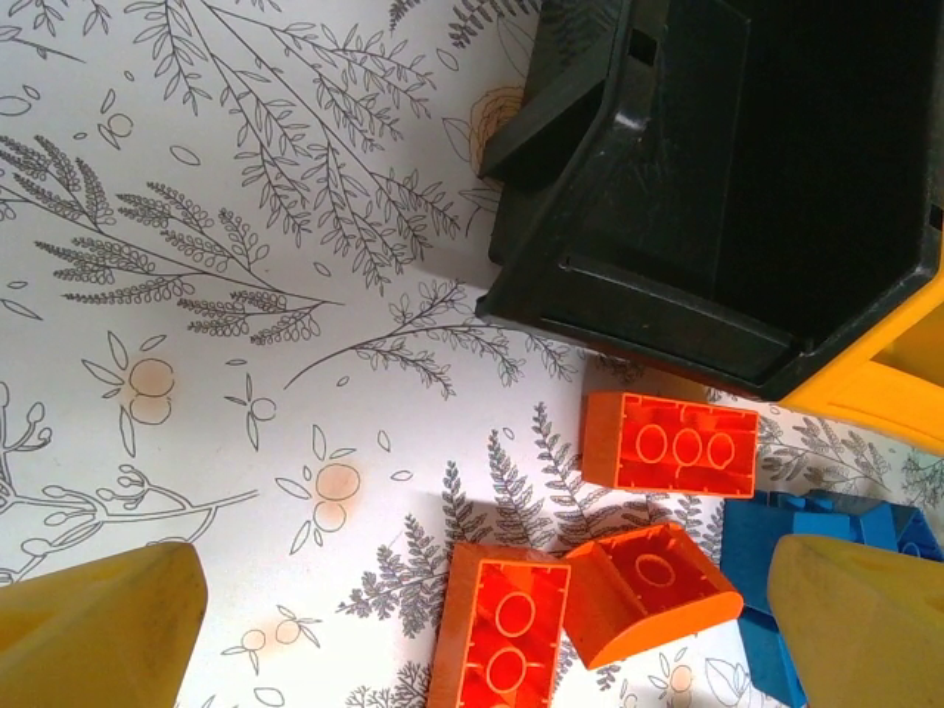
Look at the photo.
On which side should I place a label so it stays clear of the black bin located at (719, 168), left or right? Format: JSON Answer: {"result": "left"}
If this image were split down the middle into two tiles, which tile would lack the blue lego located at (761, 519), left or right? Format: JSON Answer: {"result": "left"}
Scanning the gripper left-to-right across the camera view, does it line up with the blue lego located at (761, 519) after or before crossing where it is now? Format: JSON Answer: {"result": "after"}
